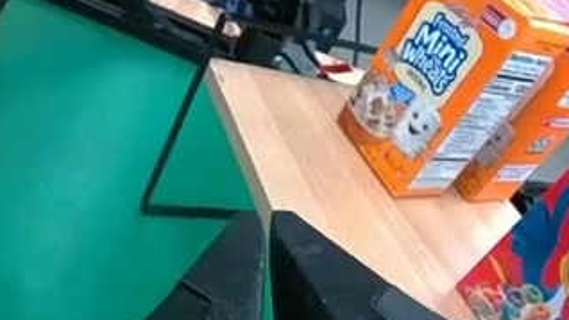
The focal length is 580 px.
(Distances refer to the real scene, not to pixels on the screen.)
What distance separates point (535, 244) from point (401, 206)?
0.278ft

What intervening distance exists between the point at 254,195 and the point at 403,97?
0.106 meters

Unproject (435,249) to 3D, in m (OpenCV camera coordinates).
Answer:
(0.080, 0.048, 0.326)

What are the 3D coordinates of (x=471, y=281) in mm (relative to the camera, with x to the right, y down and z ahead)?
(91, 59, 298)

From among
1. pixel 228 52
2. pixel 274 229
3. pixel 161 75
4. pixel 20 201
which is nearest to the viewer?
pixel 274 229

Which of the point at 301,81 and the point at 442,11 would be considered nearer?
the point at 442,11

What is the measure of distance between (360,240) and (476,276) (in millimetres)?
58

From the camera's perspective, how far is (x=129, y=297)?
0.390 metres

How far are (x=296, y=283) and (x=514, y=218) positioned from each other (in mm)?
341

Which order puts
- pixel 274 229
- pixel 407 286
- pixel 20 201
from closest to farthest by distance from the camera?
1. pixel 274 229
2. pixel 407 286
3. pixel 20 201

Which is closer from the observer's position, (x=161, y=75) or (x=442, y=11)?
(x=442, y=11)

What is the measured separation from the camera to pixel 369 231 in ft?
1.024

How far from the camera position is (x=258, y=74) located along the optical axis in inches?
15.52

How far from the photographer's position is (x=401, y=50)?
34.6 cm

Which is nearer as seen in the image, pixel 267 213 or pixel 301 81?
pixel 267 213

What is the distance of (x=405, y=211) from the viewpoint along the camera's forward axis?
341 mm

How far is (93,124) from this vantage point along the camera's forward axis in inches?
20.25

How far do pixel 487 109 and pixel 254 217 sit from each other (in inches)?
9.73

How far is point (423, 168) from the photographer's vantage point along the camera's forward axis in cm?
33.6

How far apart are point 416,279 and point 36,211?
268 mm

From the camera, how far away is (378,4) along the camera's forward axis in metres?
3.432

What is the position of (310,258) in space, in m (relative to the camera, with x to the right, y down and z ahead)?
(0.004, 0.014, 0.085)

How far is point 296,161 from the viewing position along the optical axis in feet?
1.092
